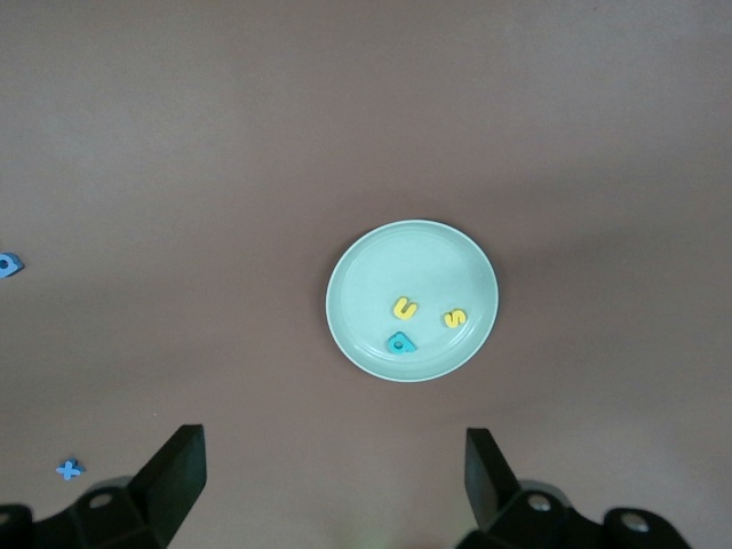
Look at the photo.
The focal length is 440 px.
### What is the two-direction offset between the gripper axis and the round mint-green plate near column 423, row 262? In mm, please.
Lining the jaws up with the round mint-green plate requires a translation of 78 millimeters right and 35 millimeters up.

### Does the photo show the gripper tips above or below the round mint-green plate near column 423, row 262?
The gripper tips appear below the round mint-green plate near column 423, row 262 in the photo.

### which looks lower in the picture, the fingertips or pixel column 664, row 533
In the picture, pixel column 664, row 533 appears lower than the fingertips.

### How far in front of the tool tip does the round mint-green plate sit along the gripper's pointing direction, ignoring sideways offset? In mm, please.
The axial distance from the jaws to the round mint-green plate is 356 millimeters.

